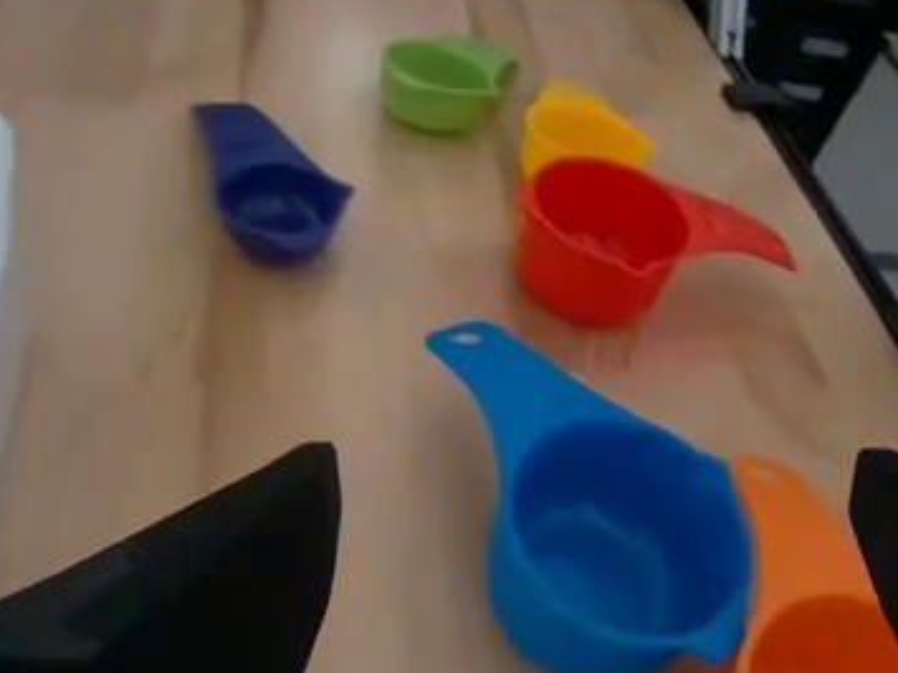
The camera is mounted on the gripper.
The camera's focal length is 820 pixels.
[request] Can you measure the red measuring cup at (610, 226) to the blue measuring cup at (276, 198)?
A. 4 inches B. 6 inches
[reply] B
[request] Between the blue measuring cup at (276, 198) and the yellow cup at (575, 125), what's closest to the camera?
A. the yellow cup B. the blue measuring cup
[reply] B
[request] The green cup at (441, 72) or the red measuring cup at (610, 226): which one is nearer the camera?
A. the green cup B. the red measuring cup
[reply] B
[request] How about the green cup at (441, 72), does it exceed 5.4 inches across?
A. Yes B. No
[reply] B
